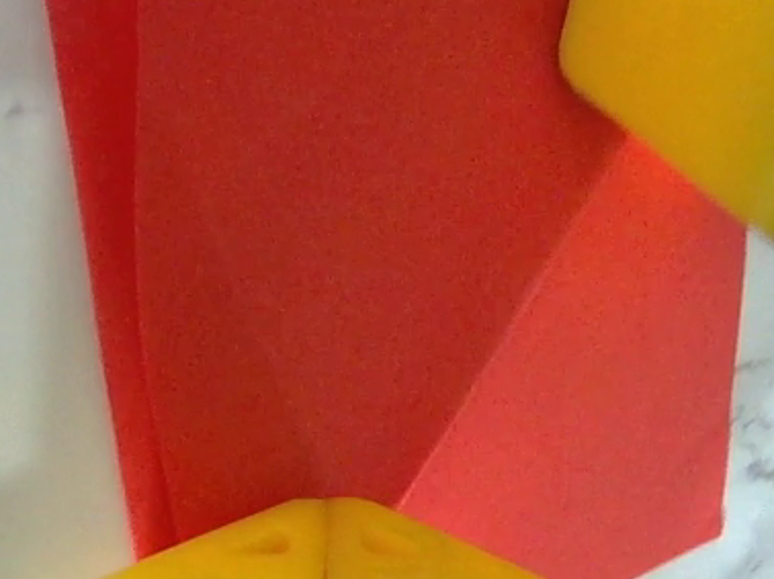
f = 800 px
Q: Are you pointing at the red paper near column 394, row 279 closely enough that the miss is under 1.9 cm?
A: No.
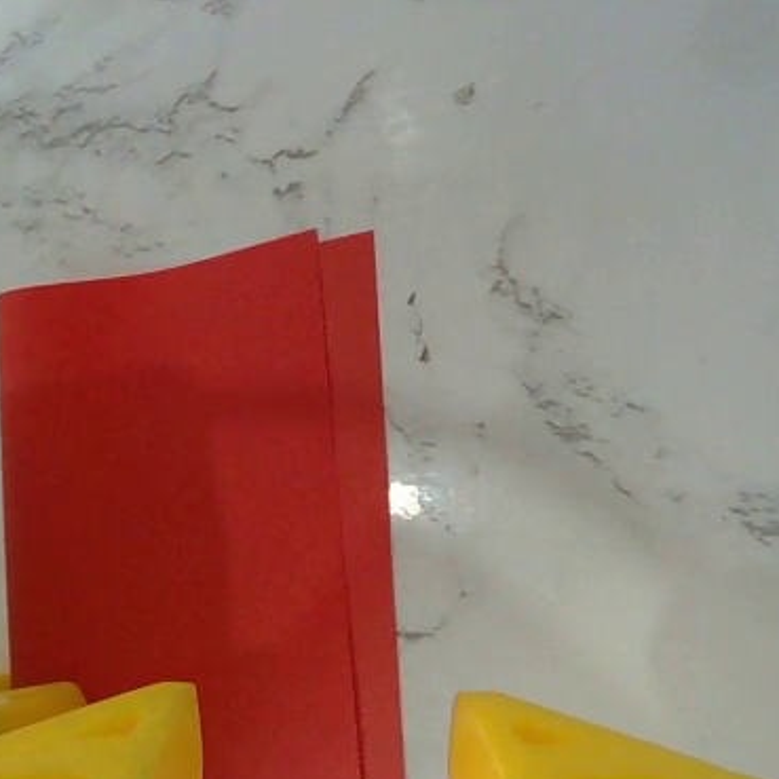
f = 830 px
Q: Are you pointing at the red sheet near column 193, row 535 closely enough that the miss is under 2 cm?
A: No.
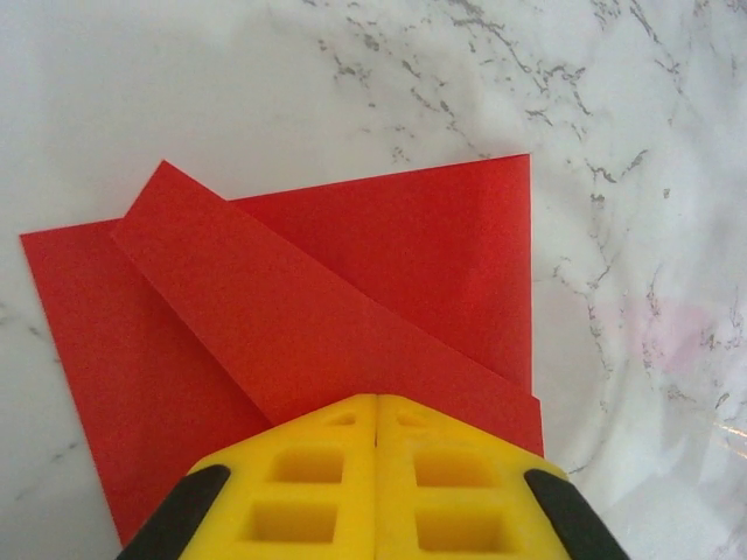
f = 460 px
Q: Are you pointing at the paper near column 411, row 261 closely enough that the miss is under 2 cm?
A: No.
